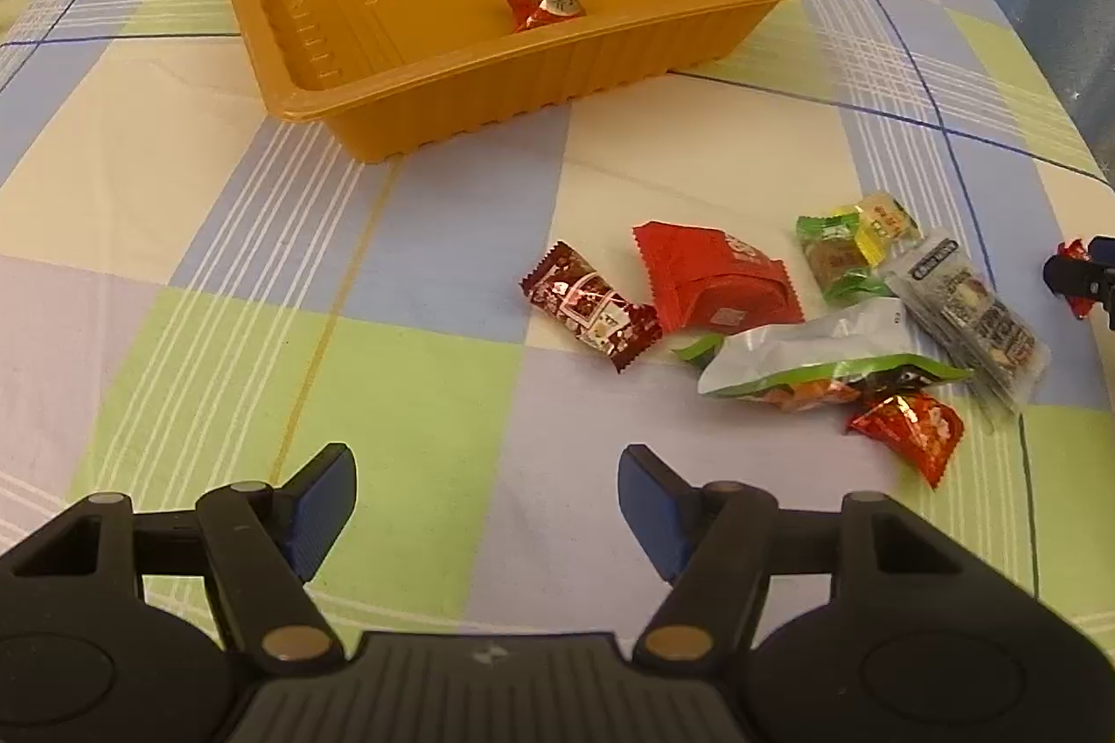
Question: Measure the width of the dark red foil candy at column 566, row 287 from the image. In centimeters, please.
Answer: 2.1 centimeters.

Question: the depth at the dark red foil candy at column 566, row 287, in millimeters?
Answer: 230 millimeters.

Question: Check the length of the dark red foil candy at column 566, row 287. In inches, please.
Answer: 1.9 inches.

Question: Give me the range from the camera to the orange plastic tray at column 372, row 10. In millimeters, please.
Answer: 346 millimeters.

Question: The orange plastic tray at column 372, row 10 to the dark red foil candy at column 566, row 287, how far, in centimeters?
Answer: 22.0 centimeters.

